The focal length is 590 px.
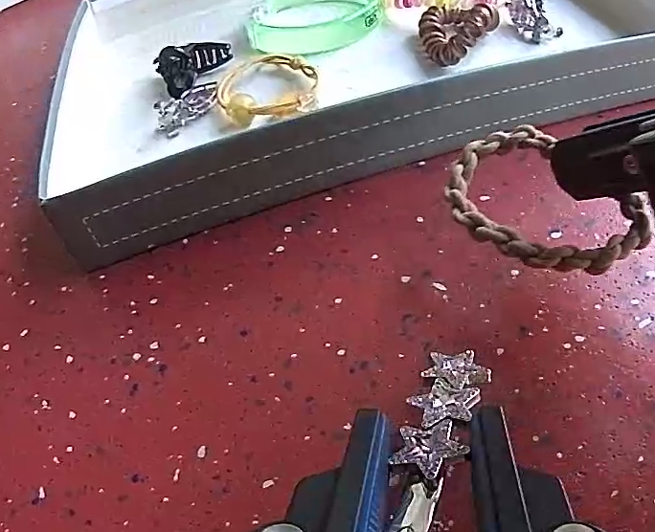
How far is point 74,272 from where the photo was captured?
0.21 meters

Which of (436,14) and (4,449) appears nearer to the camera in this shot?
(4,449)

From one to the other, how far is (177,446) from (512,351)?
0.10 metres

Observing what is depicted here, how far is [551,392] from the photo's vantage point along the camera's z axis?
0.497 feet

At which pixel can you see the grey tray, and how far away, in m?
(377, 166), 0.214 m

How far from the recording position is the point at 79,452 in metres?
0.16

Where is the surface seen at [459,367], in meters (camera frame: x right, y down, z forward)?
(0.030, 0.024, 0.132)

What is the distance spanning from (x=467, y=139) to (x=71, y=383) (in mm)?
167

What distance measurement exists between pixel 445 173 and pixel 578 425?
10.7 cm

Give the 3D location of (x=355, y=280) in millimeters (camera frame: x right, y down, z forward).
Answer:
(9, 5, 189)

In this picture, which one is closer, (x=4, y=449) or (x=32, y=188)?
(x=4, y=449)

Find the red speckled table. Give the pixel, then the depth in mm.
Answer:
(42,386), 182 mm

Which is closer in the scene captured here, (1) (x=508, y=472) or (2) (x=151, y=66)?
(1) (x=508, y=472)

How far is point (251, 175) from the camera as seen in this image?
201 mm

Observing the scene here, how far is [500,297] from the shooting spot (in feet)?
0.57

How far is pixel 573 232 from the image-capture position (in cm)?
18.7

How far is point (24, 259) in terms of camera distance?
8.85 inches

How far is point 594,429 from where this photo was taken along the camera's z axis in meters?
0.14

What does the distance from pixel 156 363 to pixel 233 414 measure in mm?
34
